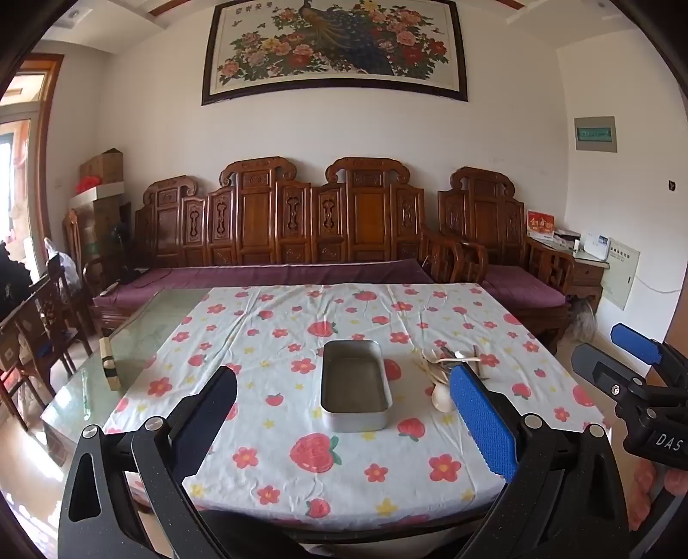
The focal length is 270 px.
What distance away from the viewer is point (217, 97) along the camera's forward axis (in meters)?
1.27

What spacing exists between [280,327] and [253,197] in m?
1.13

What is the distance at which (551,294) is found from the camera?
1112mm

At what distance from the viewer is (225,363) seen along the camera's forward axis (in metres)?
0.57

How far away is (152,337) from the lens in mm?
643

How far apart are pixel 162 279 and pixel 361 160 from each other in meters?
1.43

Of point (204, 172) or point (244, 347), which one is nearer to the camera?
point (244, 347)

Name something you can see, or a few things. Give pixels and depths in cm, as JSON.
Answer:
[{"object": "desk", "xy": [129, 344], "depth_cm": 59.8}]

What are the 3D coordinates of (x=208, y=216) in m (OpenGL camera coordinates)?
(-0.896, 0.505, -1.540)

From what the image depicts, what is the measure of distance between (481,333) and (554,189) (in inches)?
70.88

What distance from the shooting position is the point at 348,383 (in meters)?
0.52

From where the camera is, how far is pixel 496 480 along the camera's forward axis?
28.6 centimetres

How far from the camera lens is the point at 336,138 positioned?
1447 mm

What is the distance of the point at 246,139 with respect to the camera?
56.06 inches

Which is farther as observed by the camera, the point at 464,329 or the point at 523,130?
the point at 523,130

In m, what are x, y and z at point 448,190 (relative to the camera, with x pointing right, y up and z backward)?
(0.695, 0.677, -1.560)

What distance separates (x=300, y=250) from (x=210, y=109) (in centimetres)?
122.4
